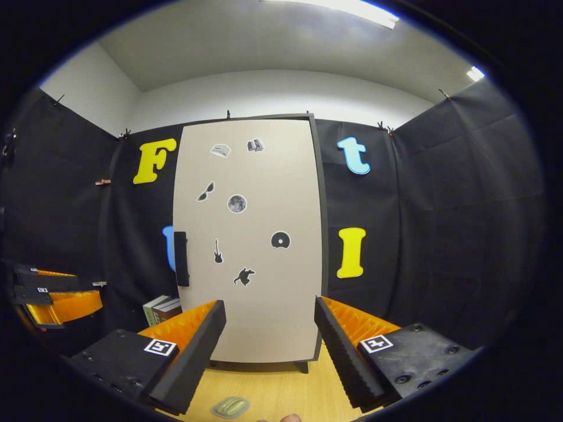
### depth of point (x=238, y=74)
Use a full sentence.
The distance between the lens and point (x=238, y=74) is 41in.

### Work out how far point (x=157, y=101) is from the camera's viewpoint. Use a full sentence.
Measured from the camera, point (x=157, y=101) is 32in away.

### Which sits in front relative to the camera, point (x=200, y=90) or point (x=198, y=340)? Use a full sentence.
Of point (x=200, y=90) and point (x=198, y=340), the one in front from the camera's view is point (x=198, y=340).

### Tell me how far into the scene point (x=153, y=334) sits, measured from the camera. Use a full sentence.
As far as I can tell, point (x=153, y=334) is 3in from the camera.

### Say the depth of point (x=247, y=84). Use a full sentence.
Seen from the camera, point (x=247, y=84) lies at a depth of 42in.

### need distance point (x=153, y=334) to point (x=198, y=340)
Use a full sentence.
Between point (x=153, y=334) and point (x=198, y=340), the distance is 1in.

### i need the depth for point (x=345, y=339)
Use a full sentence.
In this image, the depth of point (x=345, y=339) is roughly 3in.

